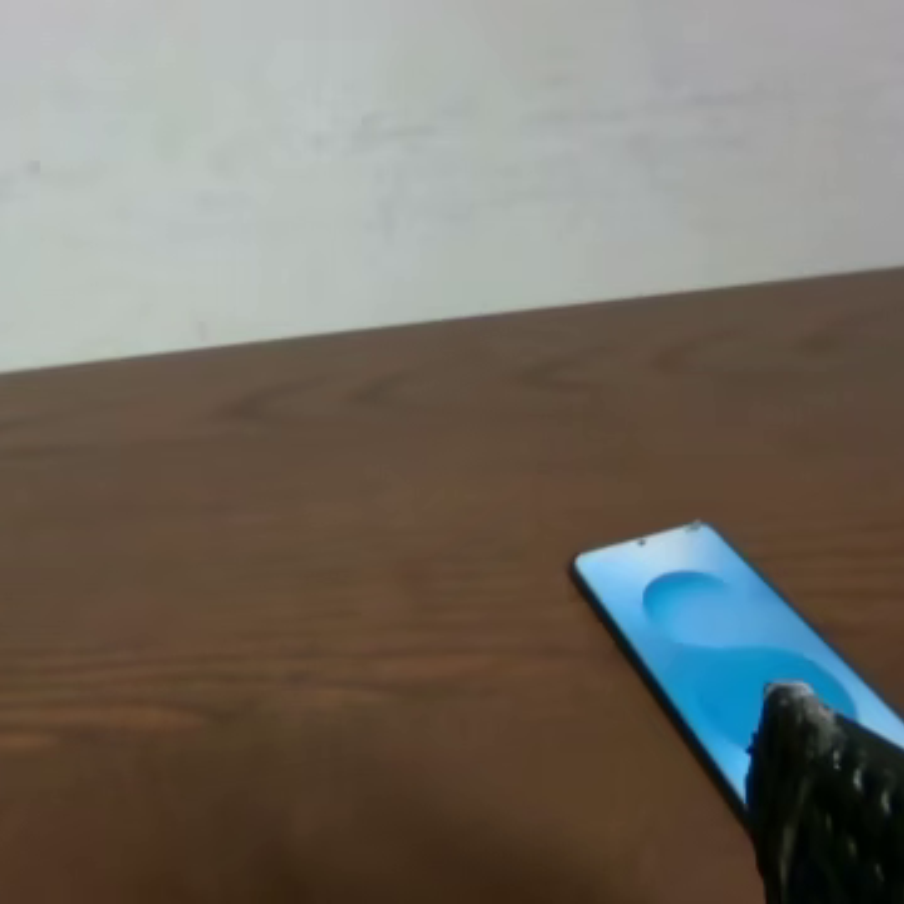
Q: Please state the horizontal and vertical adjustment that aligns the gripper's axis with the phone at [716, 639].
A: 14.3 cm right, 14.2 cm down
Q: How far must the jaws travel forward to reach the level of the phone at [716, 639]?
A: about 19.5 cm
